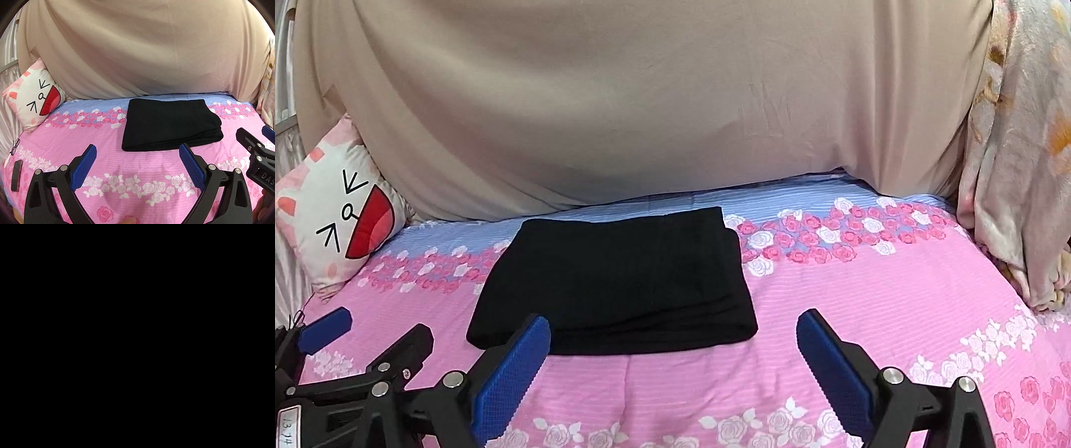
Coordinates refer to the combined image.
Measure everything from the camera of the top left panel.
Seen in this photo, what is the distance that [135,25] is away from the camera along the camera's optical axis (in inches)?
9.78

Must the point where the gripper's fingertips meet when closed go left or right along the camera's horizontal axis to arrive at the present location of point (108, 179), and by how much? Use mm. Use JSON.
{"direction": "left", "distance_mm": 68}

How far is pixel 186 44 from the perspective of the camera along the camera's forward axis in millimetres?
276

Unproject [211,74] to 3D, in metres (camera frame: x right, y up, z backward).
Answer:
(0.303, 0.176, -0.345)

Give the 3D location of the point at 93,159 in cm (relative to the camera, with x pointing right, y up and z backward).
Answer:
(-4.7, -4.4, -10.1)

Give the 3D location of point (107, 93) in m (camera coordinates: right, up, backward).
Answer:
(-0.146, 0.114, -0.509)

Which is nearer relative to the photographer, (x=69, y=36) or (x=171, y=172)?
(x=171, y=172)

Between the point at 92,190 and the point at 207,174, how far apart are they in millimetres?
239

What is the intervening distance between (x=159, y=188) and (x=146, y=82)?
37.2 centimetres

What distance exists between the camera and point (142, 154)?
0.892ft

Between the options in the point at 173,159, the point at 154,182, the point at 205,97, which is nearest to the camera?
the point at 154,182

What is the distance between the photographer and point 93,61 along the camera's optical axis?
36.9 cm

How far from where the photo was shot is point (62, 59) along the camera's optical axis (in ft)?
1.22

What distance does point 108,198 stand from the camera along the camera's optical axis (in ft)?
0.58

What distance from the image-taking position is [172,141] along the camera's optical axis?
0.25 meters

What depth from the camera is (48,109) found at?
18.42 inches

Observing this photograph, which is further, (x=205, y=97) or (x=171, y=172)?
(x=205, y=97)

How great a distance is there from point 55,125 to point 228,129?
0.74 metres

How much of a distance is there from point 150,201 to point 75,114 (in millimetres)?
480

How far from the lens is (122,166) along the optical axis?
0.24 meters

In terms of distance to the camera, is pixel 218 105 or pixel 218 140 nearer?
pixel 218 140

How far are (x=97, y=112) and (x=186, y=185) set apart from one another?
1.443 feet

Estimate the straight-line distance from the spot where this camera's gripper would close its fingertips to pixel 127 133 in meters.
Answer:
0.15

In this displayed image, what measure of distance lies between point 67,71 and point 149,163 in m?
0.55

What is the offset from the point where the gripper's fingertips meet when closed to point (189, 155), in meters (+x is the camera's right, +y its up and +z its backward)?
(0.048, -0.001, 0.043)

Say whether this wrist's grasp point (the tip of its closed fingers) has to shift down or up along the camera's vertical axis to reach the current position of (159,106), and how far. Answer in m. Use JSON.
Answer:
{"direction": "up", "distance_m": 0.071}

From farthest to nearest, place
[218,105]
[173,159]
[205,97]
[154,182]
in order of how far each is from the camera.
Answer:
[205,97] → [218,105] → [173,159] → [154,182]
